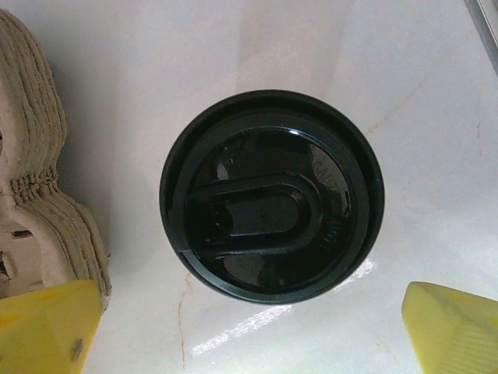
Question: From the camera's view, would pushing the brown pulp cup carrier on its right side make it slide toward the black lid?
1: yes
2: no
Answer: 2

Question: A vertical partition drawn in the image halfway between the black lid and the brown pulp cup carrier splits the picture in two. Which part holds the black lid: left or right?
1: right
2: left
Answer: 1

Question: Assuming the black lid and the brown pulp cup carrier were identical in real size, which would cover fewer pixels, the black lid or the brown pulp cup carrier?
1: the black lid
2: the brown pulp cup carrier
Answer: 2

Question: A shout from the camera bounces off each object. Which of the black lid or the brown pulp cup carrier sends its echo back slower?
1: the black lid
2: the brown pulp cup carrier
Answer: 2

